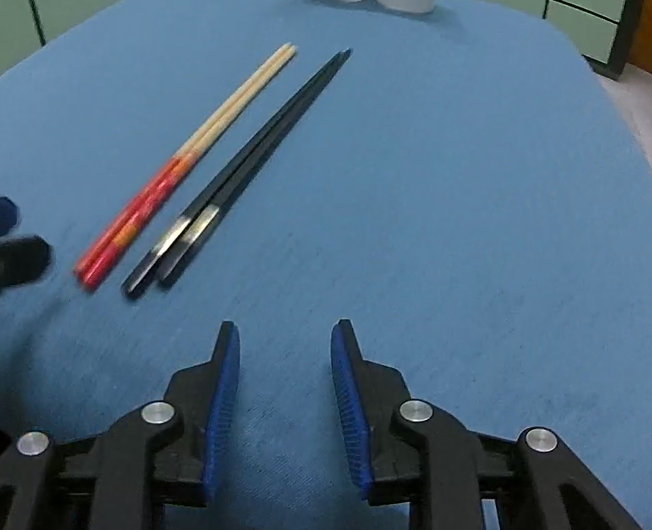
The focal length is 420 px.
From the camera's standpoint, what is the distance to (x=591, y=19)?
4.745ft

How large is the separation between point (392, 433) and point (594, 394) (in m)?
0.107

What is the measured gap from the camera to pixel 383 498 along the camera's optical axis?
0.220 ft

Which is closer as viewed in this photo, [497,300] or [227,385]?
[227,385]

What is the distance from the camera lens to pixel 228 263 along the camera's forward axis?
16.5cm

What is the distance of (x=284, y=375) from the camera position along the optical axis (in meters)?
0.137

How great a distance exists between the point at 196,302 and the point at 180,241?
0.028 m

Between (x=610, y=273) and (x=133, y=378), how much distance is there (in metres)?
0.210

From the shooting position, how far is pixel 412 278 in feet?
0.542

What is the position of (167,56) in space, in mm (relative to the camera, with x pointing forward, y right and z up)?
(295, -128, 169)

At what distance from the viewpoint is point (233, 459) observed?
11.7cm

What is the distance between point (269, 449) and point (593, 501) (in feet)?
0.309

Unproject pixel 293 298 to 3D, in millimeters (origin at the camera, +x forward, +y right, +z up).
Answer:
(156, -12, -13)

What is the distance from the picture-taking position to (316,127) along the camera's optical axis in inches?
9.01

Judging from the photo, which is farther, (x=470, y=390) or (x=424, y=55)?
(x=424, y=55)

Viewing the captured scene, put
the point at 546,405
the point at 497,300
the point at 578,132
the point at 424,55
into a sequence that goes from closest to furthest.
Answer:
1. the point at 546,405
2. the point at 497,300
3. the point at 578,132
4. the point at 424,55

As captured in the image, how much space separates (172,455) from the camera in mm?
71

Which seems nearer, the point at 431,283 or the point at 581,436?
the point at 581,436

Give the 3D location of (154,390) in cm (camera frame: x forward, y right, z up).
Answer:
(12.9, -5.7, -4.3)

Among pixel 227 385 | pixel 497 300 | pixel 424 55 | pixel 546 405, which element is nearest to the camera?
pixel 227 385

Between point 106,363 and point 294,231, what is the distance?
0.306 ft

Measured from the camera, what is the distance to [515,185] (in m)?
0.206

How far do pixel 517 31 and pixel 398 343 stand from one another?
16.49 inches
